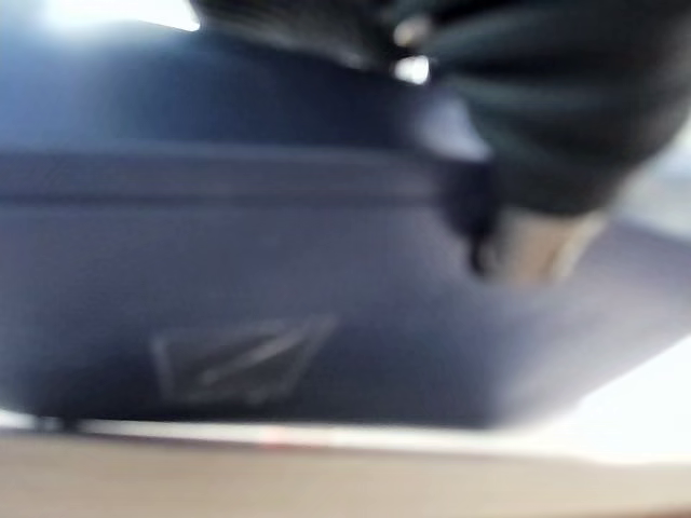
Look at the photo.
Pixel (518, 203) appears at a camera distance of 77 mm.
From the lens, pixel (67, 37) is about 69 mm away.
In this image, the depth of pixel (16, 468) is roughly 136 mm.
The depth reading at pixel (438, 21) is 59 mm.
